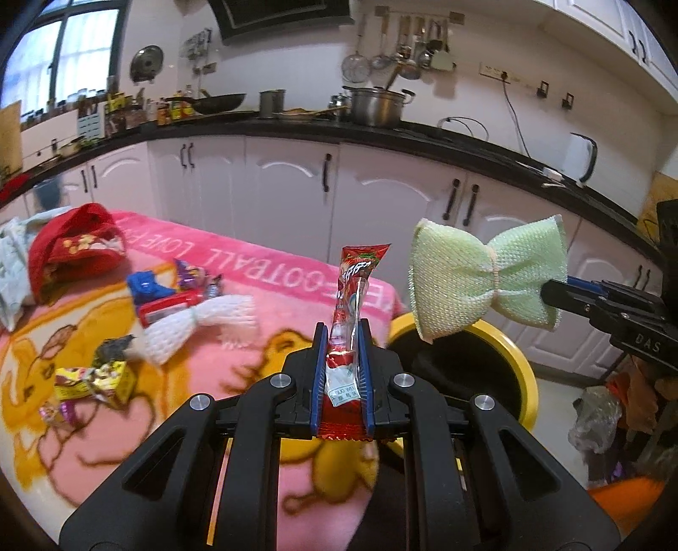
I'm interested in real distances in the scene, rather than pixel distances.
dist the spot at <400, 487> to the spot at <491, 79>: 138.7 centimeters
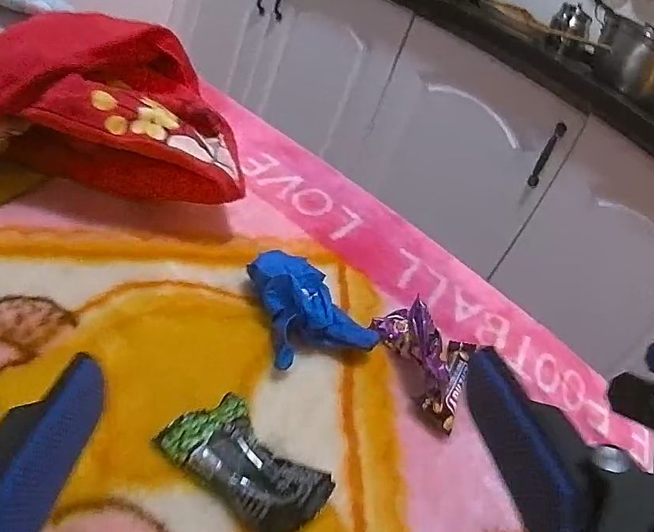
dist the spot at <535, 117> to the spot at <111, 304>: 76.1 centimeters
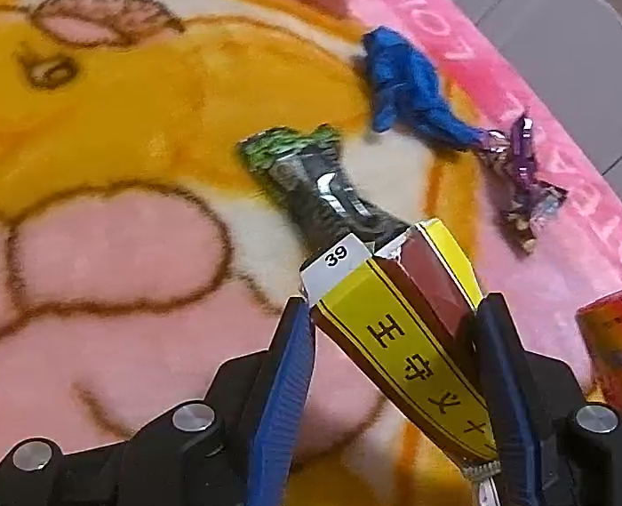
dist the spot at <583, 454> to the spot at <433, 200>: 23.0 centimeters
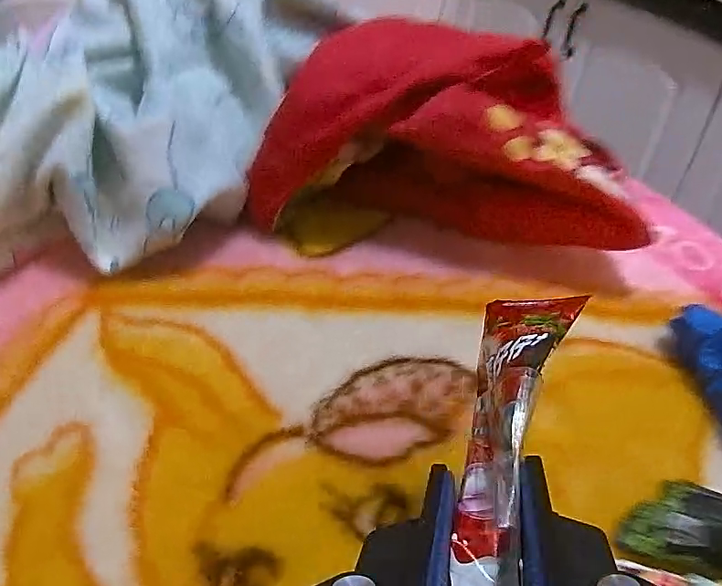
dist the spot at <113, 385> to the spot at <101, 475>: 4.5 centimeters
